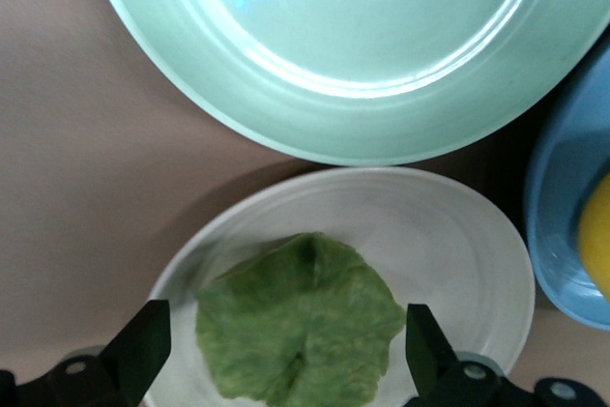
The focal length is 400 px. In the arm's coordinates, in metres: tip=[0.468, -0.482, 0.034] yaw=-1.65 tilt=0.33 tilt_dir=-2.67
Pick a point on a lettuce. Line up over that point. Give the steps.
Lettuce: at (300, 323)
Going straight down, the gripper lands at: (281, 282)
Offset right in the image ≈ 0.008 m
Offset up in the image ≈ -0.025 m
Image right, in the arm's axes = (cos(yaw), sin(yaw)) = (cos(-1.65), sin(-1.65)) = (-0.079, -0.997)
Image up, in the arm's axes = (-sin(yaw), cos(yaw)) = (0.997, -0.079)
Move = offset right × image right + offset up × image up = 0.008 × (-0.079, -0.997) + (-0.025) × (0.997, -0.079) = (-0.026, -0.006) m
Goal = tip + move = (0.468, -0.482) + (-0.026, -0.006) = (0.442, -0.488) m
Distance to move = √((-0.026)² + (-0.006)²) = 0.027 m
Lined up already (within 0.02 m)? 0.027 ≥ 0.02, so no
